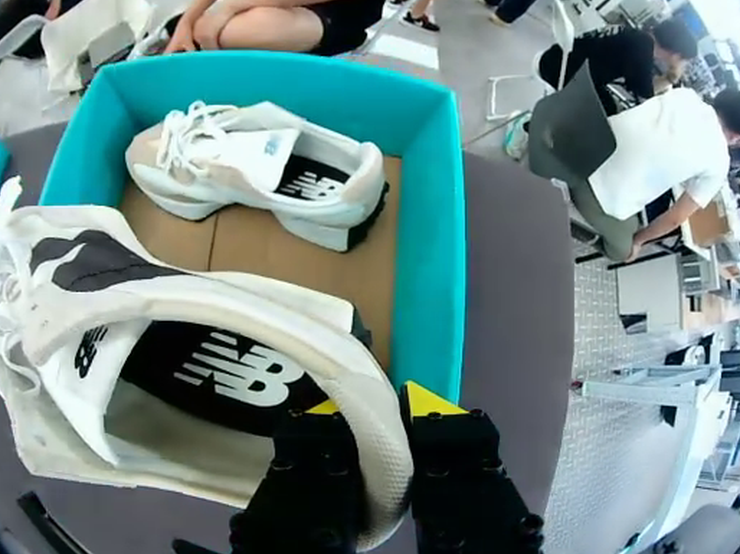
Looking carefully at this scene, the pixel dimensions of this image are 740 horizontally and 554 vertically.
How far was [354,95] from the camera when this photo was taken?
0.255m

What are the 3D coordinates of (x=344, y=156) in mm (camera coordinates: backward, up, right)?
(-268, 113, -25)

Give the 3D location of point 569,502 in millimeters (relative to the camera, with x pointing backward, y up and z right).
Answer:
(-1232, -1498, 1266)

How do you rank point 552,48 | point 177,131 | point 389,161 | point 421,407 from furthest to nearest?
point 552,48 → point 389,161 → point 177,131 → point 421,407

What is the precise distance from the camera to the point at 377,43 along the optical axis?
133.7 centimetres

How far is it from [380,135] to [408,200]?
0.083 metres

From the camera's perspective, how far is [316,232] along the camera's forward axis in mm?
302

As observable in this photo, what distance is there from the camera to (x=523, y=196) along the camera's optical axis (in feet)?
1.383

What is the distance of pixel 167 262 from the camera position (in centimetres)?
28.3

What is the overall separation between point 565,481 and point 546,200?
1.820 m

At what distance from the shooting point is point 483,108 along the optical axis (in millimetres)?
1455

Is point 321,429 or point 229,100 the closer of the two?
point 321,429

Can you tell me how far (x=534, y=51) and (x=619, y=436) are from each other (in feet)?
10.428

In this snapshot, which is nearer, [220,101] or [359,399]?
[359,399]

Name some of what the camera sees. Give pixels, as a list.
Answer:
- white shoe (180,350)

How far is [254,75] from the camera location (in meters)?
0.222

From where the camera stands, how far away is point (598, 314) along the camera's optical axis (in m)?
1.463

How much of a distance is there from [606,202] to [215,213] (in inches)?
42.24
